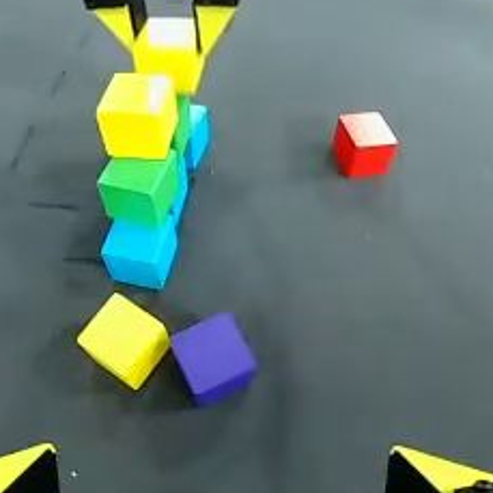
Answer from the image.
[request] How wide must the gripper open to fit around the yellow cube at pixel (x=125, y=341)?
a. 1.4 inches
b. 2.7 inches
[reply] a. 1.4 inches
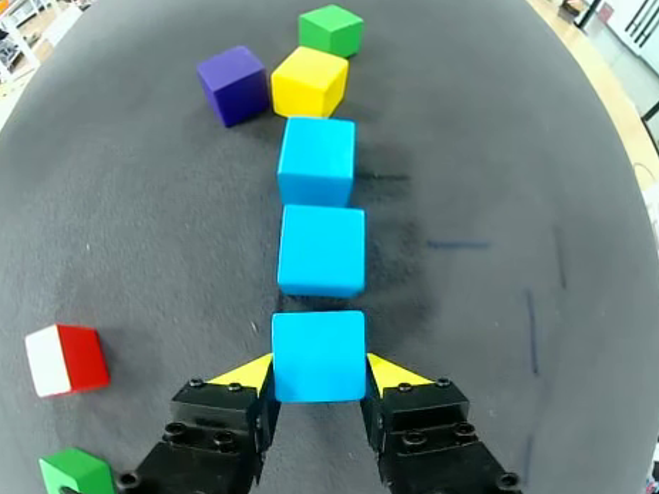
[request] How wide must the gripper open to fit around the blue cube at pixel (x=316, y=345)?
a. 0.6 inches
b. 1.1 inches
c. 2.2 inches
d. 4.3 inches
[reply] b. 1.1 inches
